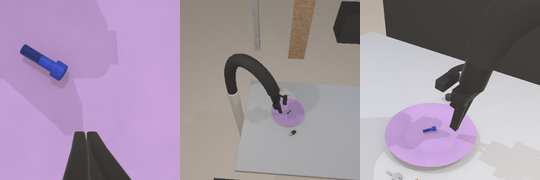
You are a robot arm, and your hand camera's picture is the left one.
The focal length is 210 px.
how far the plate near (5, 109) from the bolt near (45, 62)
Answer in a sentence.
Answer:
That's roughly 0.044 meters.
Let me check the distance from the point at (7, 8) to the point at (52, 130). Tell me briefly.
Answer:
roughly 0.097 meters
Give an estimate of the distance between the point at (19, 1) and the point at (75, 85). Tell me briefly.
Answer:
Looks like 0.076 meters.
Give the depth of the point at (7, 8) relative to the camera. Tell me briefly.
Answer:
Somewhere near 0.152 meters.
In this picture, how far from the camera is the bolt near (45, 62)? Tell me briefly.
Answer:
Looks like 0.141 meters.
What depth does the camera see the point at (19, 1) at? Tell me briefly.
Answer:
Maybe 0.154 meters.
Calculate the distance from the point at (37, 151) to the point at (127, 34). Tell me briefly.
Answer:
Just about 0.106 meters.
